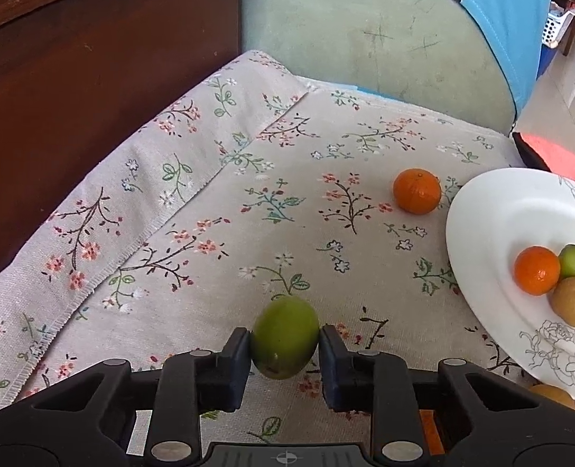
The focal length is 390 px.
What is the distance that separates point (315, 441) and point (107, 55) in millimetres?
243

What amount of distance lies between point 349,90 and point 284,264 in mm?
242

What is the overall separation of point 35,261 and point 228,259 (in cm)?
10.7

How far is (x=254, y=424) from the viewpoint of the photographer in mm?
156

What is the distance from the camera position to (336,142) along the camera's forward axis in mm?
321

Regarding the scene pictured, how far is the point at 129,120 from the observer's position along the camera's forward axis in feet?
0.832

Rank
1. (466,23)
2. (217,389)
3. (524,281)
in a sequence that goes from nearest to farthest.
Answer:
(217,389), (524,281), (466,23)

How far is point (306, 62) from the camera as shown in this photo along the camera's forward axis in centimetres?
39.9

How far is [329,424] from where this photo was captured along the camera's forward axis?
15.8 centimetres

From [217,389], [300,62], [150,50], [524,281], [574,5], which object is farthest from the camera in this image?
[574,5]

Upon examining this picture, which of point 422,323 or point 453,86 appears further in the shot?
point 453,86

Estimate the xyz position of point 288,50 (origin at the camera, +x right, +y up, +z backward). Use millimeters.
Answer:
(1, 198, -397)

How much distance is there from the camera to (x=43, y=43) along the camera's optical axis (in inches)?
6.29

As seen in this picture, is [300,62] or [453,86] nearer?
[453,86]

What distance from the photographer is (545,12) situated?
279 mm

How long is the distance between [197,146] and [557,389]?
270 millimetres

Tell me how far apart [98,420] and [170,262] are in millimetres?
160

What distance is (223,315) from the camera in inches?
7.68

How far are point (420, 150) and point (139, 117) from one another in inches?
9.12

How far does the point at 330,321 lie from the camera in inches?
7.62

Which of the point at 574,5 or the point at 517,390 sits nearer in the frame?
the point at 517,390

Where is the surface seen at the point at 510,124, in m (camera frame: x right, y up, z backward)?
(0.244, 0.120, -0.372)

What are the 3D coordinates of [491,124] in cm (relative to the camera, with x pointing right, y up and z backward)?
(21.6, 11.6, -36.9)
